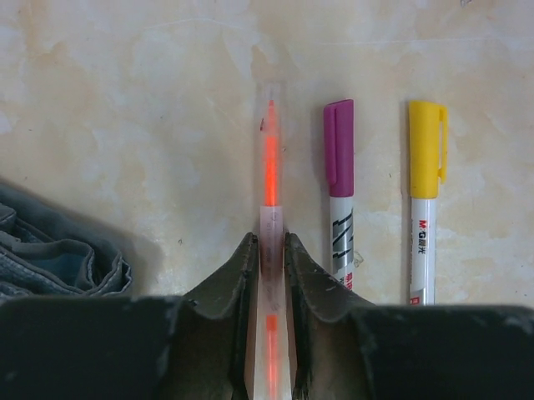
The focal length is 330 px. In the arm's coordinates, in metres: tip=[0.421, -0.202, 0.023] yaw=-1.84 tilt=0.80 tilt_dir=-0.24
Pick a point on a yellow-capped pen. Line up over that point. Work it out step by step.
Yellow-capped pen: at (429, 125)
Going straight down, the gripper lands at: (273, 242)
Error right in the picture: about 0.066 m
Error up in the picture: about 0.050 m
Picture right, in the arm's axes = (cos(yaw), sin(yaw)) = (cos(-1.84), sin(-1.84)) = (-0.266, -0.964)
Picture up, in the arm's axes = (-sin(yaw), cos(yaw)) = (0.964, -0.266)
Move = error right * picture right + error up * picture up = 0.066 * (-0.266, -0.964) + 0.050 * (0.964, -0.266) = (0.031, -0.077) m
Goal = tip + move = (0.421, -0.202) + (0.031, -0.077) = (0.452, -0.279) m
Length of the move = sqrt(0.031^2 + (-0.077)^2) = 0.083 m
Already lined up (within 0.02 m)? 0.083 >= 0.02, so no
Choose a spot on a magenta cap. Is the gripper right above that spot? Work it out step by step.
Magenta cap: at (338, 114)
Going straight down, the gripper lands at: (273, 242)
Error right in the picture: about 0.028 m
Error up in the picture: about 0.056 m
Picture right, in the arm's axes = (cos(yaw), sin(yaw)) = (cos(-1.84), sin(-1.84)) = (-0.266, -0.964)
Picture up, in the arm's axes = (-sin(yaw), cos(yaw)) = (0.964, -0.266)
Move = error right * picture right + error up * picture up = 0.028 * (-0.266, -0.964) + 0.056 * (0.964, -0.266) = (0.047, -0.042) m
Goal = tip + move = (0.421, -0.202) + (0.047, -0.042) = (0.468, -0.244) m
Length of the move = sqrt(0.047^2 + (-0.042)^2) = 0.063 m
Lined up (within 0.02 m)? 0.063 >= 0.02, so no
